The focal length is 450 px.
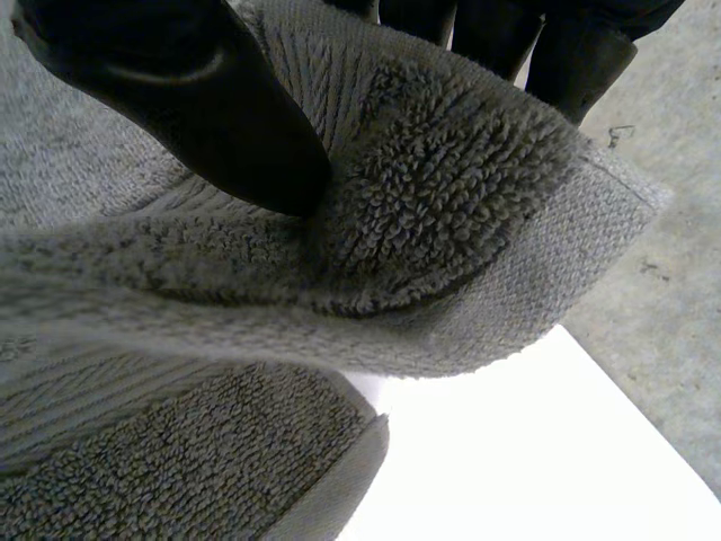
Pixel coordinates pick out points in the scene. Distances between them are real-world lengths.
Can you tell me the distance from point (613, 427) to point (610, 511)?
10.4cm

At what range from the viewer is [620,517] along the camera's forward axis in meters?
0.34

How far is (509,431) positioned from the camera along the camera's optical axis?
32.3 cm

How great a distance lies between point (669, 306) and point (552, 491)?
258mm

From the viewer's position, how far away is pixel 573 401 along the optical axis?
404 millimetres

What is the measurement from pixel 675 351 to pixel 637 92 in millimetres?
263

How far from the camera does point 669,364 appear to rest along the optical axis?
1.501 ft

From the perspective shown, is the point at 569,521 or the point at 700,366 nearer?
the point at 569,521

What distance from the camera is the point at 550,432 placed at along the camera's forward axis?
352mm

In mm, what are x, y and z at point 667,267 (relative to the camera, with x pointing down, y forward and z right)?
(1, 443, 313)

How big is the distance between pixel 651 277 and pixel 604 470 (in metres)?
0.20

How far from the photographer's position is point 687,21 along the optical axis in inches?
15.81

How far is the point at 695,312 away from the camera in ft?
1.44

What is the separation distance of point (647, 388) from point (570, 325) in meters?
0.10

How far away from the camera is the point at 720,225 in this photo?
416 millimetres

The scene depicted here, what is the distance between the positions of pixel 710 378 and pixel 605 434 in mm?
140

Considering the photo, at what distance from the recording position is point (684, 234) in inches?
16.98

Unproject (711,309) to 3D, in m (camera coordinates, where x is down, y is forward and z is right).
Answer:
(0.042, 0.431, 0.348)

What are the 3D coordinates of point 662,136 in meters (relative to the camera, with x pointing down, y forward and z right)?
(-0.126, 0.426, 0.297)
